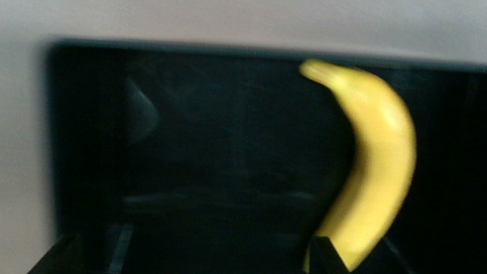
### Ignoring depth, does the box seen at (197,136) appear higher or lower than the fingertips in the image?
higher

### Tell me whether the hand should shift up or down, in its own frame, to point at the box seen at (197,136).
up

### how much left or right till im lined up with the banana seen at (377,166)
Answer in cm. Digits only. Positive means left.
-13.0

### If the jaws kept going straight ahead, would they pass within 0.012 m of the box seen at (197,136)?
no

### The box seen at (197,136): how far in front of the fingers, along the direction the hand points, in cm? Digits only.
16.2

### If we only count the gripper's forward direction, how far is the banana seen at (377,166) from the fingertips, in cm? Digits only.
13.0

